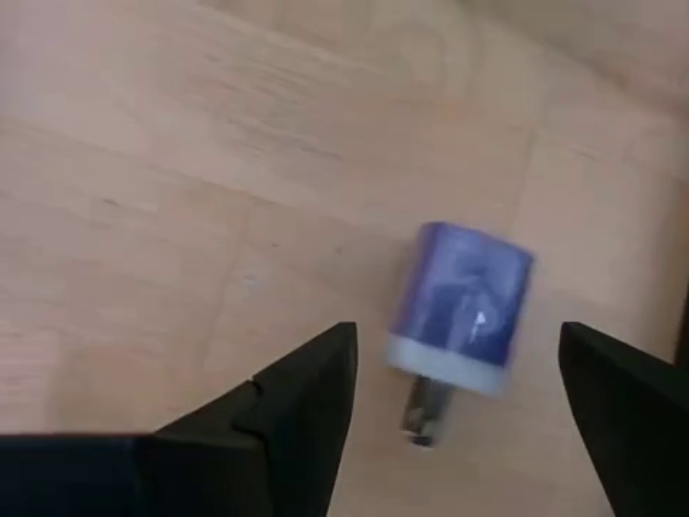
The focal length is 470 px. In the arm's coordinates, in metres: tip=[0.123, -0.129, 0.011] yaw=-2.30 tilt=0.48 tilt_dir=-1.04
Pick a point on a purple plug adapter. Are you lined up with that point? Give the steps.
Purple plug adapter: at (461, 308)
Spot straight below the gripper: (455, 339)
Error right in the image: about 0.002 m
Error up in the image: about 0.007 m
Image right, in the arm's axes = (cos(yaw), sin(yaw)) = (cos(-2.30), sin(-2.30)) = (-0.666, -0.746)
Image up, in the arm's axes = (-sin(yaw), cos(yaw)) = (0.746, -0.666)
Move = error right * image right + error up * image up = 0.002 * (-0.666, -0.746) + 0.007 * (0.746, -0.666) = (0.004, -0.006) m
New position = tip + move = (0.123, -0.129) + (0.004, -0.006) = (0.127, -0.135) m
Length of the move = sqrt(0.004^2 + (-0.006)^2) = 0.007 m
Lined up (within 0.02 m)? 0.007 < 0.02, so yes
